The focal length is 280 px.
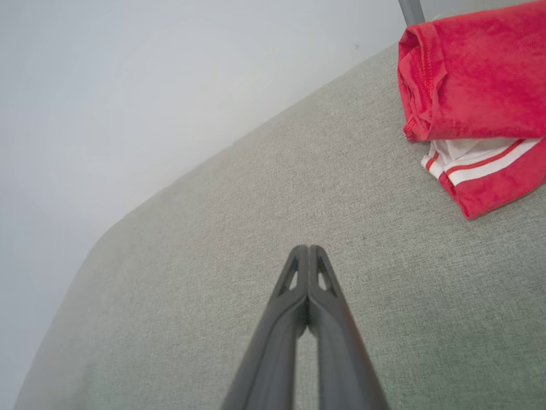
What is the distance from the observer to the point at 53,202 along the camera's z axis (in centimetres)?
96.5

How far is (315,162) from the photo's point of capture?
29.5 centimetres

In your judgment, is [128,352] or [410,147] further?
[128,352]

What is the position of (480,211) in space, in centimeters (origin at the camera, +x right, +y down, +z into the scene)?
(12.9, 0.4, 16.0)

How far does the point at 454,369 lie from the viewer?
0.449 ft

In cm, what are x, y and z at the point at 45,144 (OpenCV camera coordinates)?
(-61.0, -16.3, 80.2)

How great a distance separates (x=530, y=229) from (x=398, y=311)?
9.0 cm

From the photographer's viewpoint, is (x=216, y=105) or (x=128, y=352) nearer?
(x=128, y=352)

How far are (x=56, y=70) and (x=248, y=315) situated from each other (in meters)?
0.727

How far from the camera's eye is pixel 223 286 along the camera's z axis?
28.3cm

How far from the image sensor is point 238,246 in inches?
11.83

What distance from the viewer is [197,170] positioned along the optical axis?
53.0cm

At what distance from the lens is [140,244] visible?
48.5cm

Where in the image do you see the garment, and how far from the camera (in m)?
(511, 85), 0.169 m

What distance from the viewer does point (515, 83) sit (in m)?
0.166

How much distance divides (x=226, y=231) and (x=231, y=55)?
45.0 cm

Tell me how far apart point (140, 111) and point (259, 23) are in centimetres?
36.5

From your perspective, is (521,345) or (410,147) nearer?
(521,345)
